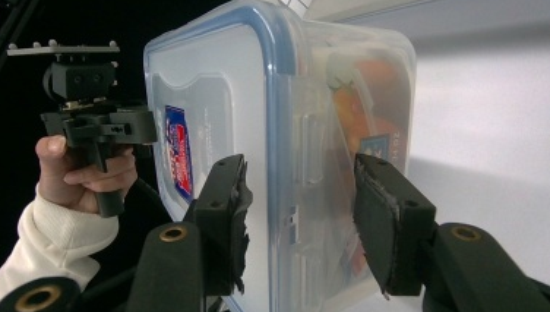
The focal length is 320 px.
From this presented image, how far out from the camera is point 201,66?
0.165 m

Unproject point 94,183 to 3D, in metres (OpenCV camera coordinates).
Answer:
(-0.171, 0.026, 0.297)

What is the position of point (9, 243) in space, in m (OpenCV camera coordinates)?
(-0.851, 0.282, 0.995)

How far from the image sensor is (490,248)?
0.212 ft

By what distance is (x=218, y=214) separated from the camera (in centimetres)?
7.2

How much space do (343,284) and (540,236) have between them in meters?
0.084

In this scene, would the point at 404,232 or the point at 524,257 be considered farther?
the point at 524,257

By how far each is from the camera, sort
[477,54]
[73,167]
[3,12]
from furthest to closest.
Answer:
[3,12], [73,167], [477,54]

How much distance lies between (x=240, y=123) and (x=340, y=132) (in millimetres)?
40

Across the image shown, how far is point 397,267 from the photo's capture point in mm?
76

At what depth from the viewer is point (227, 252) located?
7.4 centimetres

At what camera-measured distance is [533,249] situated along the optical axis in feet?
0.422

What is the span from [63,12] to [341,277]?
111.9cm

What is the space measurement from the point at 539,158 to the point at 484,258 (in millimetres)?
111

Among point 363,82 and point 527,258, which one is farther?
point 527,258

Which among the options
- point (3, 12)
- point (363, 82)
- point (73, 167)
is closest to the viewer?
point (363, 82)

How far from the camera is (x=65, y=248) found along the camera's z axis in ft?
1.088

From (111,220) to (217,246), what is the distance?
0.326 m

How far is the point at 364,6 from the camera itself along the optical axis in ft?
0.901

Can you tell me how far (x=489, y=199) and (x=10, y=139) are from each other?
1180mm

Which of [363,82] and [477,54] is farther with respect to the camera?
[477,54]

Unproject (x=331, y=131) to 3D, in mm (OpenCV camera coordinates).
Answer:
(17, -7, 94)

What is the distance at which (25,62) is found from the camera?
0.898m
